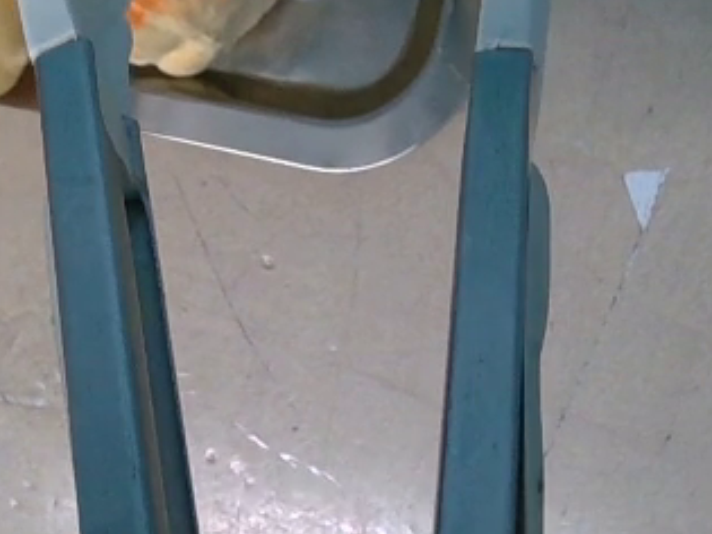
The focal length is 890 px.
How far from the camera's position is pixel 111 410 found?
8.2cm

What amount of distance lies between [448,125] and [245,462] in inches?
4.34

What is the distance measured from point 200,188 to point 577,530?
0.137 m

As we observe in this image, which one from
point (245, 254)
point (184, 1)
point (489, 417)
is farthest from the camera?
point (245, 254)

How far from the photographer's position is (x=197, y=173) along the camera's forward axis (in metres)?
0.246

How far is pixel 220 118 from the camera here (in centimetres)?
24.3

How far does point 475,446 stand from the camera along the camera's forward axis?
8.1 cm

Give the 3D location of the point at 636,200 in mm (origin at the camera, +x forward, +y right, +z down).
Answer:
(220, 67, -16)

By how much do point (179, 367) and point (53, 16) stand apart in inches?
6.51

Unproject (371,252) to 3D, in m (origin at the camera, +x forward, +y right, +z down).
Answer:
(0.237, 0.004, -0.004)

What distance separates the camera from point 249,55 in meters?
0.238

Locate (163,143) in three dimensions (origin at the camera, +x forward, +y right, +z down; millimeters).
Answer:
(248, -54, -34)

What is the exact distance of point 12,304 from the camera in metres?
0.266

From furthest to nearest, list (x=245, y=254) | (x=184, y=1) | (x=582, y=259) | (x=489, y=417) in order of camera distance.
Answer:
1. (x=245, y=254)
2. (x=582, y=259)
3. (x=184, y=1)
4. (x=489, y=417)

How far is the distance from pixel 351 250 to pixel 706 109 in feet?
0.302

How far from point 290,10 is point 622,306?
113mm

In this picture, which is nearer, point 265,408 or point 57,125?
point 57,125

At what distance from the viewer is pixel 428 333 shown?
23.6 cm

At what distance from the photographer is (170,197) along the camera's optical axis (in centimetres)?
24.9

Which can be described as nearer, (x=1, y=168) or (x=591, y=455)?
(x=591, y=455)

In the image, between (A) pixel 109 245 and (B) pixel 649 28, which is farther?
(B) pixel 649 28

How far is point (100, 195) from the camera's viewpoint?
9.1 cm

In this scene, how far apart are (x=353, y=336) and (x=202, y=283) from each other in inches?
1.81
